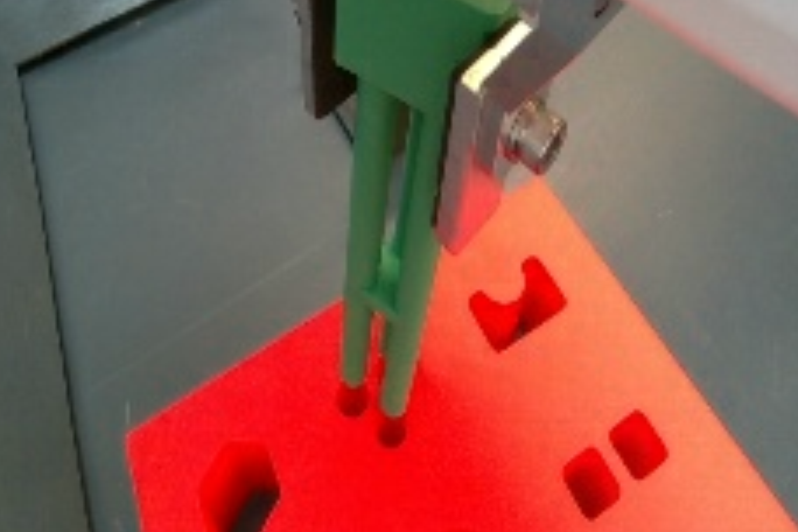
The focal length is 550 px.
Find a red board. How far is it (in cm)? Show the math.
Position in the image: (554, 453)
Edge pixels: (131, 442), (733, 442)
Span in the image = 733 - 131 = 602 px
Actual span ~ 25.7 cm
Distance from the camera = focal length * actual span / span in the image = 550 * 25.7 / 602 = 23.5 cm
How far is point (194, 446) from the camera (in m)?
0.242
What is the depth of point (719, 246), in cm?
32.6
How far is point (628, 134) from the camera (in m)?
0.371
